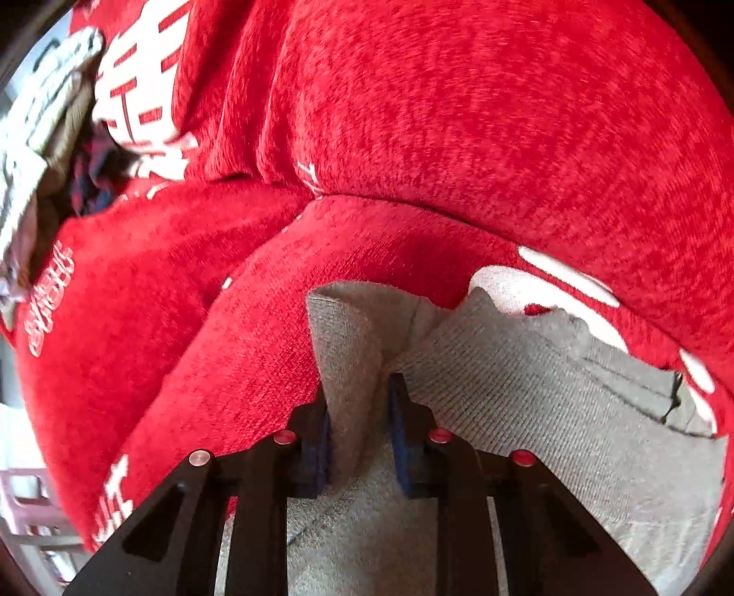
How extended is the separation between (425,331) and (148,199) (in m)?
0.342

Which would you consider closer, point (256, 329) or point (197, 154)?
point (256, 329)

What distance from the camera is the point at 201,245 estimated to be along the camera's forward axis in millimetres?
225

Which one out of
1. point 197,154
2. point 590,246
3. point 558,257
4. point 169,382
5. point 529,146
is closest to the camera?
point 529,146

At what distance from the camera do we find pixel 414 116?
0.118 meters

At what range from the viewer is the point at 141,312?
19.8cm

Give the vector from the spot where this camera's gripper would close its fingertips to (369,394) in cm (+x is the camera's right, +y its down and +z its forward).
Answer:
(0.3, -0.2, -1.5)

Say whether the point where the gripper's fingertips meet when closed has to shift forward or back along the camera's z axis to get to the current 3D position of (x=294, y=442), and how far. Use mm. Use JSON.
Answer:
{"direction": "back", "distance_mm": 54}

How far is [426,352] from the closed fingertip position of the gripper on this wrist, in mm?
37

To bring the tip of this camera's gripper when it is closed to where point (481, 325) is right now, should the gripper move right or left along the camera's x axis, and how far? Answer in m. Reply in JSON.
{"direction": "right", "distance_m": 0.065}

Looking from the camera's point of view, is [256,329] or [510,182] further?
[256,329]

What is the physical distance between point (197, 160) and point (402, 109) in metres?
0.233

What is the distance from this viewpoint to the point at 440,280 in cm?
17.3

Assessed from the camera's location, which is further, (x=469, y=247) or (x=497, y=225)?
(x=469, y=247)

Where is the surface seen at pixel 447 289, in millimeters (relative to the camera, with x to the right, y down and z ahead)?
(55, -15, 170)

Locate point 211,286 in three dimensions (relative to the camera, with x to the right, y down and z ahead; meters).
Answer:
(-0.129, -0.023, 0.220)

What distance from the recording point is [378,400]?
4.58 inches

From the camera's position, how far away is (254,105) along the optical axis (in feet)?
0.555

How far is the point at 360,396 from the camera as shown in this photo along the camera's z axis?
111 mm

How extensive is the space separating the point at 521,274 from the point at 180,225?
0.994 ft

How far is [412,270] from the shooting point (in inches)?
7.07

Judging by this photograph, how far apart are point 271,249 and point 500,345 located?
181mm

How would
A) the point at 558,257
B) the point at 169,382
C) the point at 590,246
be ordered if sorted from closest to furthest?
the point at 590,246
the point at 558,257
the point at 169,382

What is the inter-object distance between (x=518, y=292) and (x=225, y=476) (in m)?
0.183

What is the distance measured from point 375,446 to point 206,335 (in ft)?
0.503

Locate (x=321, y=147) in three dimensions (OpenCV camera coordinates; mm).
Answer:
(-28, -120, 178)

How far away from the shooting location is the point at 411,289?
17.2 cm
